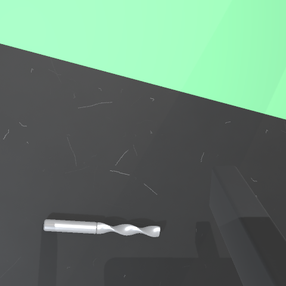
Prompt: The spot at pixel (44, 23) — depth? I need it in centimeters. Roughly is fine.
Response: 37

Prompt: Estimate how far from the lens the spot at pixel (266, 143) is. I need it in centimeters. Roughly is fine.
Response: 42

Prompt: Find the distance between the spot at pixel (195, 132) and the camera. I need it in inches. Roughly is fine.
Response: 16

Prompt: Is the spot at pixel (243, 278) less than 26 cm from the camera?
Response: yes

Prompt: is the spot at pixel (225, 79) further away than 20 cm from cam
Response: yes

